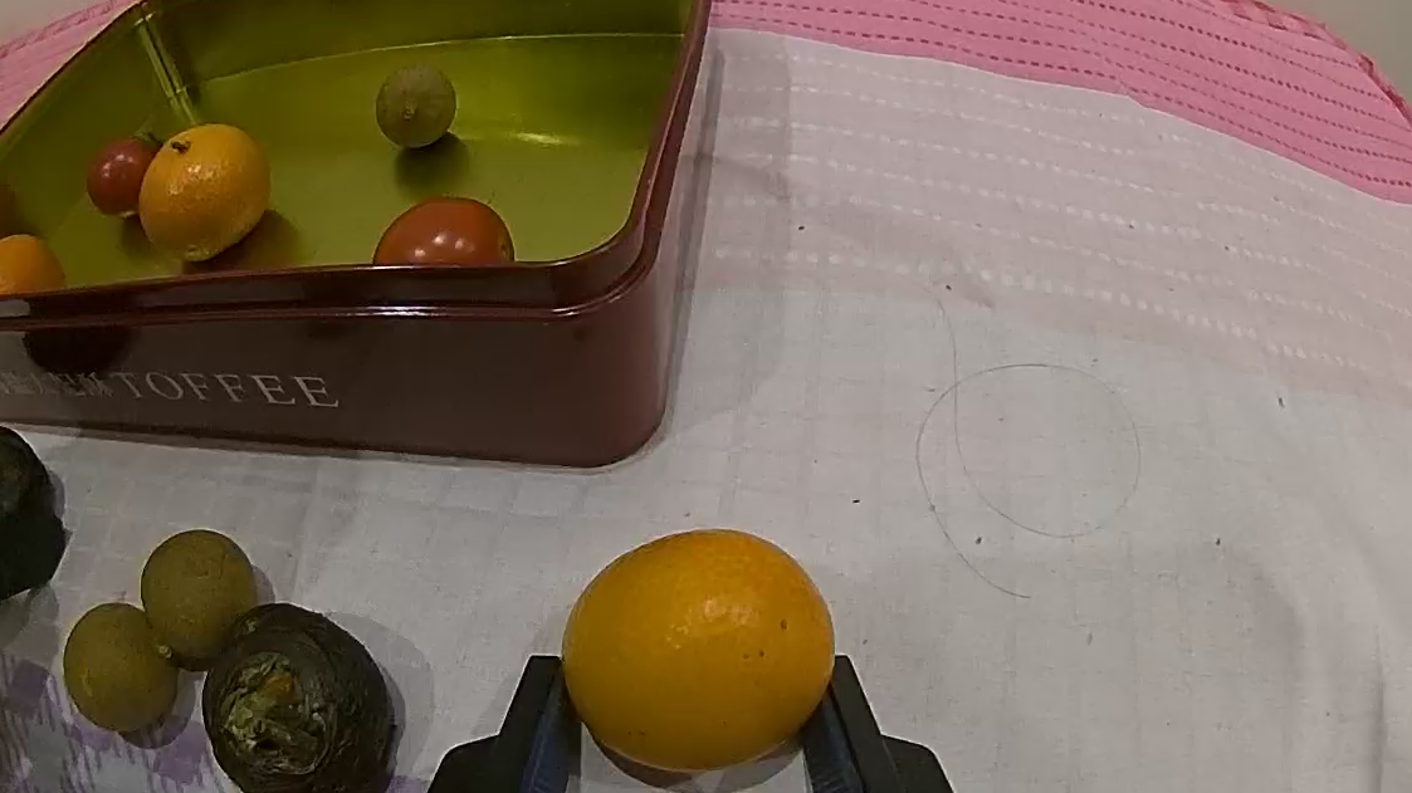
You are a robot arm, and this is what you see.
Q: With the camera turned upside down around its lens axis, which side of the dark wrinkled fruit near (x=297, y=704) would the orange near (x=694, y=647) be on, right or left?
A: Left.
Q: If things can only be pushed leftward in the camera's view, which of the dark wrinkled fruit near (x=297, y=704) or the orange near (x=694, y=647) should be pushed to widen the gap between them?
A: The dark wrinkled fruit.
